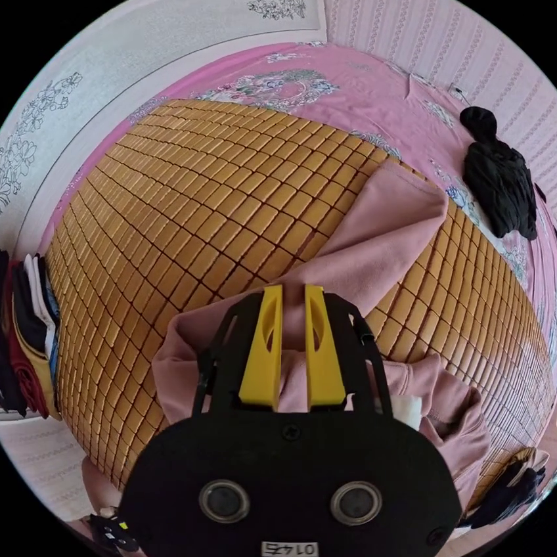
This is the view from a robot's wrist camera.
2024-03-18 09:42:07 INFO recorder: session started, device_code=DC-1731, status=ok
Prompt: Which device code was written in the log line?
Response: The device code in the log line is DC-1731.

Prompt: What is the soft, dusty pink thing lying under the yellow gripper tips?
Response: It is a piece of clothing that looks like a long-sleeved top.

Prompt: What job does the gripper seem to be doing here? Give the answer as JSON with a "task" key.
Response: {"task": "handling a garment, possibly to fold it"}

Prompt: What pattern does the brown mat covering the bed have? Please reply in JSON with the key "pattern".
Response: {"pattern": "grid of small rectangular tiles"}

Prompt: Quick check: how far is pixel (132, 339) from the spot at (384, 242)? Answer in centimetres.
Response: 32.6

